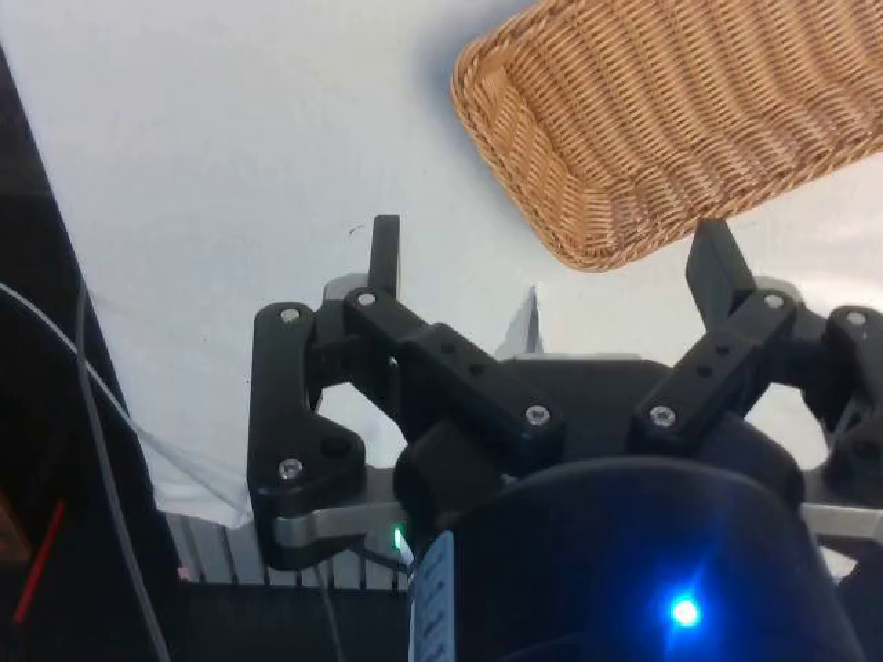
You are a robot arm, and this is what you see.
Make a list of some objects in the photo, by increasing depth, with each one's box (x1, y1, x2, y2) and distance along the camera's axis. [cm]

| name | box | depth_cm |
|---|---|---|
| brown wicker basket | [453, 0, 883, 270] | 57.8 |
| white cloth | [0, 0, 883, 524] | 62.1 |

